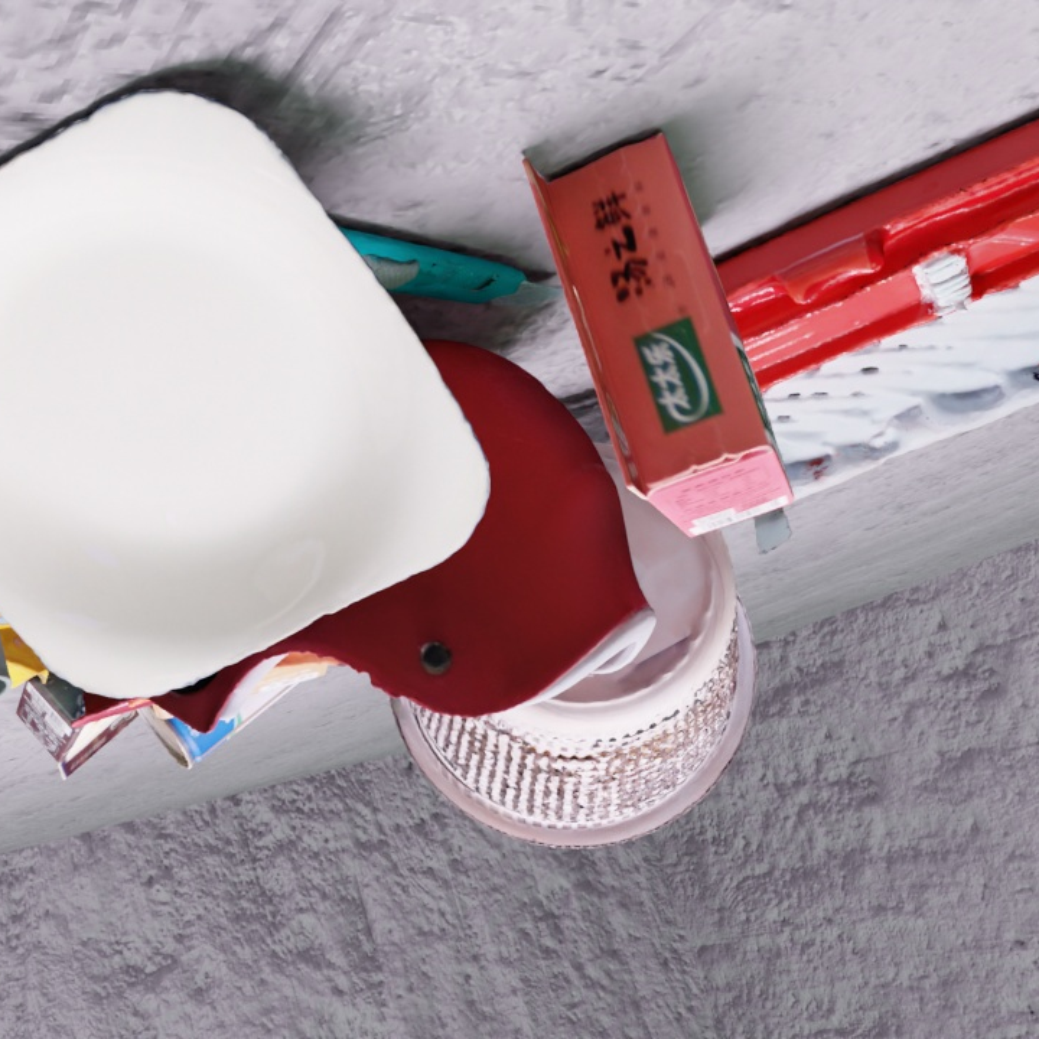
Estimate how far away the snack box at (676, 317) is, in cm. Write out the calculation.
Edges: (630, 140), (767, 551)
Real size: about 14.7 cm
Size in pixels = sqrt((767 - 630)^2 + (551 - 140)^2) = 433 px
Focal length: about 1320 px
Depth = focal length * real size / size in pixels = 1320 * 14.7 / 433 = 44.8 cm
